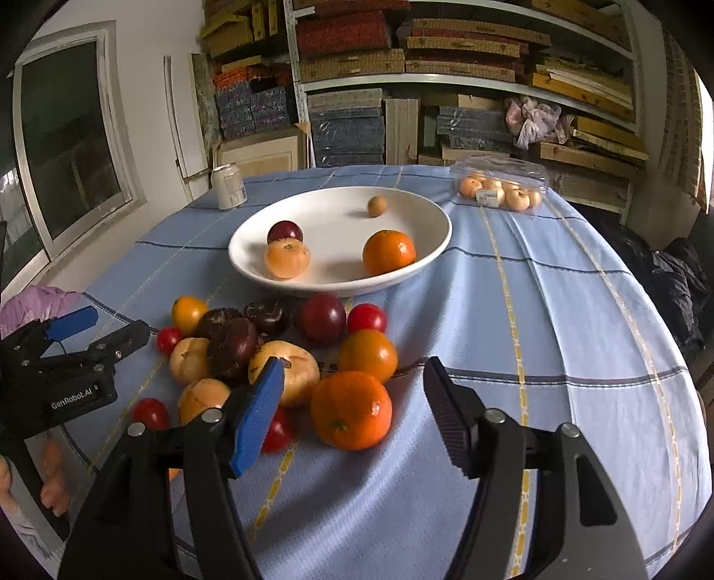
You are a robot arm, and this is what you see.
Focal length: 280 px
**quick check: the point at (x=547, y=233) or the point at (x=578, y=204) closer to cam?**
The point at (x=547, y=233).

**Is the point at (x=139, y=234) or is the point at (x=254, y=106) the farther one from the camera?**
The point at (x=254, y=106).

**I'd like to know the distance between the point at (x=254, y=106) and the point at (x=361, y=116).**
0.69 m.

**The point at (x=342, y=228) — depth?**
0.37 m.

**What's the distance from my viewpoint to the point at (x=361, y=116)?**
1.21 m.

**Work out how far the point at (x=363, y=118) is from the camera's viewpoint.**
1.21 m.

